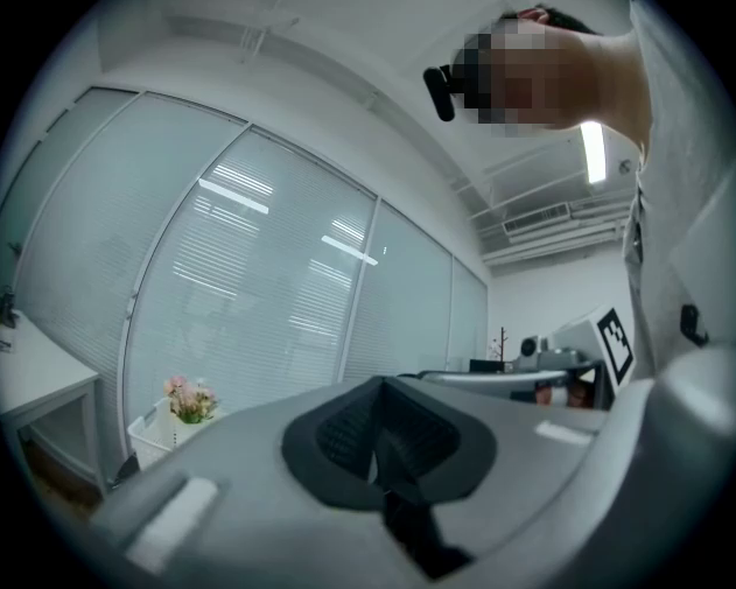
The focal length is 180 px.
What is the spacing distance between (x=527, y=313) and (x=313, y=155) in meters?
3.17

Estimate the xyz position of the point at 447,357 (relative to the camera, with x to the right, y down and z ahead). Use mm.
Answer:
(790, 633, 1606)

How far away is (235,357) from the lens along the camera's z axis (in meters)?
0.72

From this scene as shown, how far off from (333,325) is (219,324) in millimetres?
608

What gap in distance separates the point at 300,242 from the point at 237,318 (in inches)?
21.63

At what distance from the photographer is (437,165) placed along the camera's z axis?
77.47 inches

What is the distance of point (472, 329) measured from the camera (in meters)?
1.99

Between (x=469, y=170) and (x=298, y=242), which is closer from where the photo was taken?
(x=298, y=242)

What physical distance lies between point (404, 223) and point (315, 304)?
42.66 inches

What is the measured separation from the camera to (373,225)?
129.4cm

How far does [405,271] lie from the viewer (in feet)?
4.69

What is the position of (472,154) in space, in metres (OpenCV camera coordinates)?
(1.244, -1.675, 1.557)

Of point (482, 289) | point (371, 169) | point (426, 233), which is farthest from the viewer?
point (482, 289)

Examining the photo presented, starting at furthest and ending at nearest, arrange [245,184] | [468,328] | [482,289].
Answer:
[482,289] → [468,328] → [245,184]

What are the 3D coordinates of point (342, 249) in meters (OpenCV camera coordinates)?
(-0.170, -0.301, 1.132)

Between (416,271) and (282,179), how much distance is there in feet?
4.12

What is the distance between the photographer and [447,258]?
1.84 metres

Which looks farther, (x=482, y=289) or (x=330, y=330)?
(x=482, y=289)

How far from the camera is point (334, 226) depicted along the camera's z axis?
3.673 feet

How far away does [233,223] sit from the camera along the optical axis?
77.4cm

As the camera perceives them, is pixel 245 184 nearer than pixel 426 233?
Yes

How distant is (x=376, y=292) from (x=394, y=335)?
35.2 cm

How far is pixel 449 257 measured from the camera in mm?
1879
